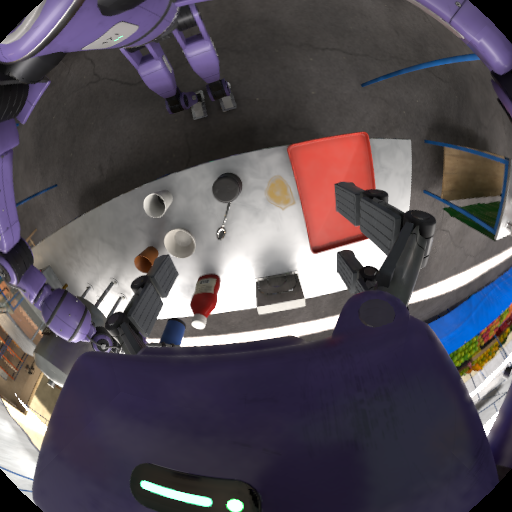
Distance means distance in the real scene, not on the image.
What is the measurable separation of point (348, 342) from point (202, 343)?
2723 mm

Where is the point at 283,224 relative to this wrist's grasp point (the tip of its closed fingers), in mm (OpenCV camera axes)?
(84, -87, 437)

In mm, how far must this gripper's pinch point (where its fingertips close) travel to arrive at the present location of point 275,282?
524

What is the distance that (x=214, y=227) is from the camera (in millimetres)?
584

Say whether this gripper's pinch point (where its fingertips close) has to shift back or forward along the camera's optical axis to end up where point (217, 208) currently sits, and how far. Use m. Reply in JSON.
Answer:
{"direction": "forward", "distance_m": 0.406}

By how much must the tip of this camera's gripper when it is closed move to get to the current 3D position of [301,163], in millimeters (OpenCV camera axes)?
(124, -240, 338)

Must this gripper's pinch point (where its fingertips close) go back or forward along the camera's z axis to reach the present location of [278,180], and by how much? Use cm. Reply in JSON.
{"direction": "forward", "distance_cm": 36.7}

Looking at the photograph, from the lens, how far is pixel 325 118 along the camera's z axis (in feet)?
3.654

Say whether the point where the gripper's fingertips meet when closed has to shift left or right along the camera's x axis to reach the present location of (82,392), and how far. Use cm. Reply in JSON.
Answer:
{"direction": "left", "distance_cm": 3.5}

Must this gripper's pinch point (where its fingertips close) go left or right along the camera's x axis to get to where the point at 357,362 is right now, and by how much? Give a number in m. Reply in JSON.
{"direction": "right", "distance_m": 0.018}

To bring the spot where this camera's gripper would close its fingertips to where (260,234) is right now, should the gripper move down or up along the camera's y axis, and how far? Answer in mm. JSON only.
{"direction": "up", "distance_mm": 59}

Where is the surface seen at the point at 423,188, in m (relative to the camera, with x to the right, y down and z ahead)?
(1.573, -0.634, 1.344)

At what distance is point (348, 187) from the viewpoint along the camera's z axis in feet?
0.351

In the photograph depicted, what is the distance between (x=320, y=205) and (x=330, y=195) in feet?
0.139

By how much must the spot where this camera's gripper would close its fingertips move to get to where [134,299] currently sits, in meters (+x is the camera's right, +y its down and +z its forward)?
(-0.070, 0.032, -0.044)

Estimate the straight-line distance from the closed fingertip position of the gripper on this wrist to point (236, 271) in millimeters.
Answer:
530

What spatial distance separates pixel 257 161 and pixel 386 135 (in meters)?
1.396

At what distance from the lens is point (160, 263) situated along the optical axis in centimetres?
13.6

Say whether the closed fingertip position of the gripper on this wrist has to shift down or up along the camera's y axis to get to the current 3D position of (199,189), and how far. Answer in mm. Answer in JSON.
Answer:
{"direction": "up", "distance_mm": 179}

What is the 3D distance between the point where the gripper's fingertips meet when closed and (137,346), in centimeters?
10.1
